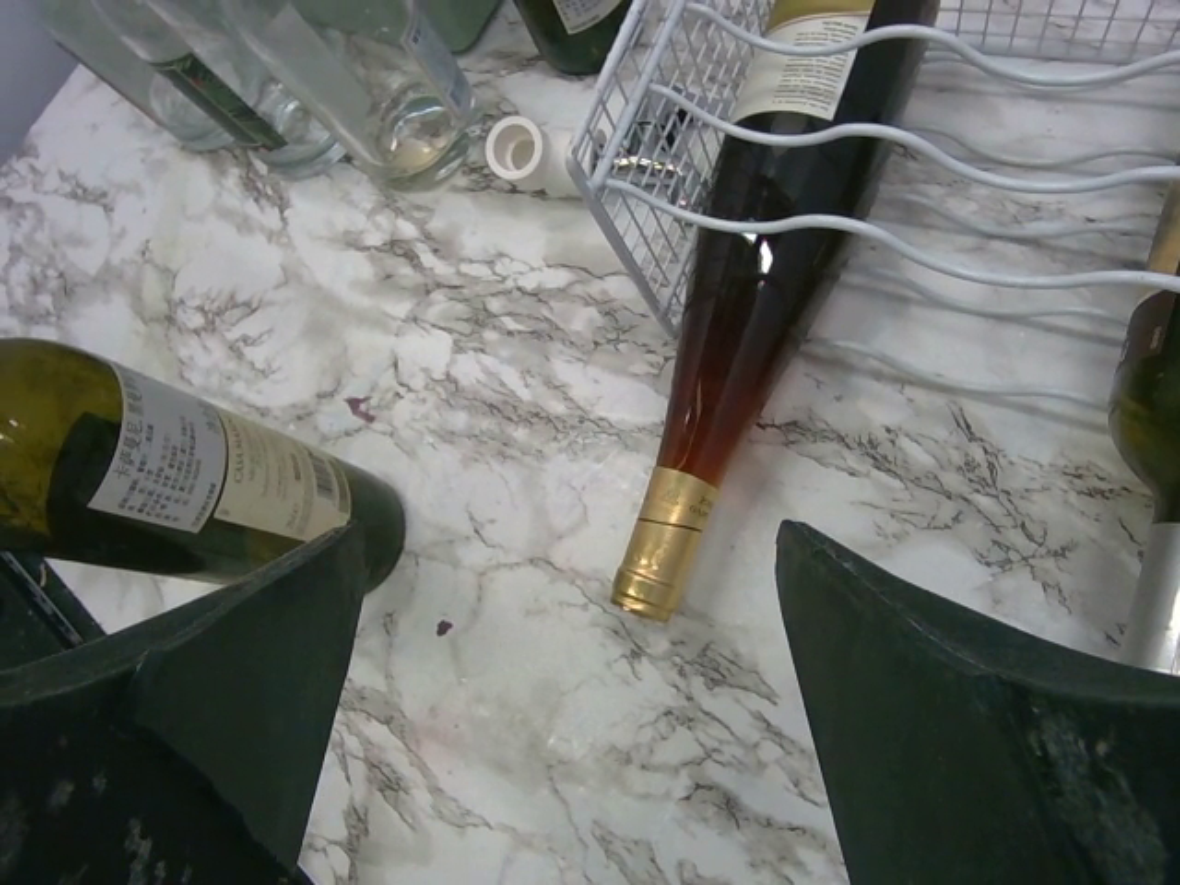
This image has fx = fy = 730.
object width the gold cap @ x=677, y=502 = 1.1 inches
which farther the gold cap @ x=677, y=502 or the olive-green wine bottle @ x=576, y=32 = The olive-green wine bottle
approx. length of the gold cap @ x=677, y=502 = 2.5 inches
